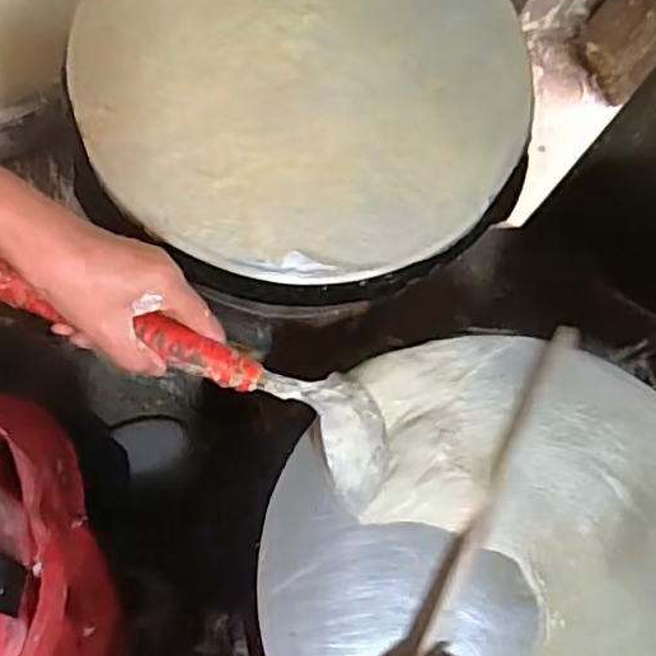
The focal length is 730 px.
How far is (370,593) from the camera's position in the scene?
1.715 feet

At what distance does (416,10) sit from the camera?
2.188 feet

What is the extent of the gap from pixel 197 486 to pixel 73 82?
0.921 m

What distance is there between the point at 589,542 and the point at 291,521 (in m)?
0.226

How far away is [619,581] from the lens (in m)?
0.547

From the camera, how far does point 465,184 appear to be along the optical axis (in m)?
0.644

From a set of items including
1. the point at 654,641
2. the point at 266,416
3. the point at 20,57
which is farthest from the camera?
the point at 266,416

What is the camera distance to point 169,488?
53.72 inches

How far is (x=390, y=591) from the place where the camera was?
1.716 ft

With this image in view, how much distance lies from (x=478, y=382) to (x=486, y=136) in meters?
0.215

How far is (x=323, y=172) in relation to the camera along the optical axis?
0.613 m

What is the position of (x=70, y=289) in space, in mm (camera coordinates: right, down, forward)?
(-150, -21, 414)

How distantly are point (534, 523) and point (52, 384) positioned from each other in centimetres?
110.8

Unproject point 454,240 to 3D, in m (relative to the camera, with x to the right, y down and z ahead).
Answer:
(0.105, -0.071, 0.641)

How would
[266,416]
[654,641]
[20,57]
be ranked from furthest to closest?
[266,416] > [20,57] > [654,641]

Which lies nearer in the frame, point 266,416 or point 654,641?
point 654,641

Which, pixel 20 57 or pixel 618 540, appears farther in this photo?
pixel 20 57

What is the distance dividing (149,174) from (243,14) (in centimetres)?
16.2

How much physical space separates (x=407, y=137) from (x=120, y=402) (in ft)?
3.212

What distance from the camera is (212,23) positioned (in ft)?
2.089

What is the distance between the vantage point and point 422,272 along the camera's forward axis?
2.090ft

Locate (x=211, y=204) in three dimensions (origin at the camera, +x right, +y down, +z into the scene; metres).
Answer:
(-0.097, -0.099, 0.603)

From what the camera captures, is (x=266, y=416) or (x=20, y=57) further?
(x=266, y=416)
